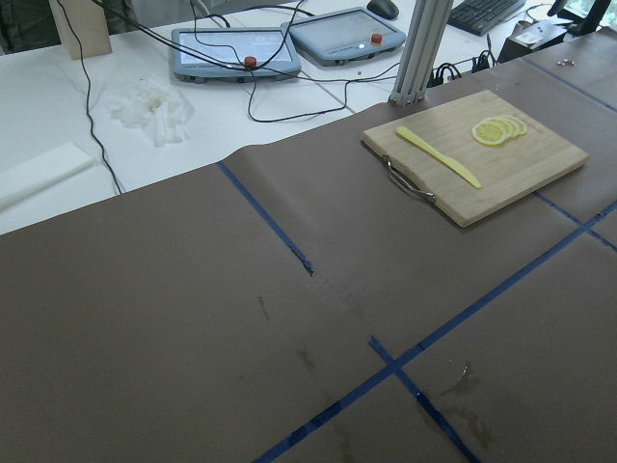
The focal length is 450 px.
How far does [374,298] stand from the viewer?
0.55 m

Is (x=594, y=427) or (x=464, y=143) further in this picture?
(x=464, y=143)

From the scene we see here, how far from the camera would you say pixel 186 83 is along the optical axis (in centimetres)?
102.3

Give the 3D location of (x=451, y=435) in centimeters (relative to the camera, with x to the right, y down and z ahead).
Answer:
(14.1, 19.9, 44.3)

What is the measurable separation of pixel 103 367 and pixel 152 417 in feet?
0.25

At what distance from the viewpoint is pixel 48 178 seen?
758mm

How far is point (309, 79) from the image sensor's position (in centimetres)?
108.9

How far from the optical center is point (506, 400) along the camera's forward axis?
473mm

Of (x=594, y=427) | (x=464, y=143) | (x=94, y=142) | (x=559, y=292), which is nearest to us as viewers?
(x=594, y=427)

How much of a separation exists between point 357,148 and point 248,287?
334 mm

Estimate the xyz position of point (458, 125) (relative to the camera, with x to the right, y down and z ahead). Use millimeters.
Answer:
(264, -192, 794)

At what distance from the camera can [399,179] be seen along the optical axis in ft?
2.28

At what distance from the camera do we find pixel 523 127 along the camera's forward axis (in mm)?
813

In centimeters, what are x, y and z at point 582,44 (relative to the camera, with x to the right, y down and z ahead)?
(71.0, -49.1, 115.7)

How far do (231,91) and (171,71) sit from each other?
15.8cm

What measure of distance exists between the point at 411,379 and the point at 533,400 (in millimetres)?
132

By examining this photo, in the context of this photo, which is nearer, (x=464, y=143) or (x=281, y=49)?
(x=464, y=143)

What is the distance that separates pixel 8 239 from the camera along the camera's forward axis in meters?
0.55

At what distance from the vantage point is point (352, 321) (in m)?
0.52

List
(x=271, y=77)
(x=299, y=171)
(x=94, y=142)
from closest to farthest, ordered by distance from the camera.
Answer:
(x=299, y=171)
(x=94, y=142)
(x=271, y=77)

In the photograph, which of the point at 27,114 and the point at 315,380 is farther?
the point at 27,114

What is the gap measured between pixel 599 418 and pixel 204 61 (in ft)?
3.24

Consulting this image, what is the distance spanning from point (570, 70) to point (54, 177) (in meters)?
1.12
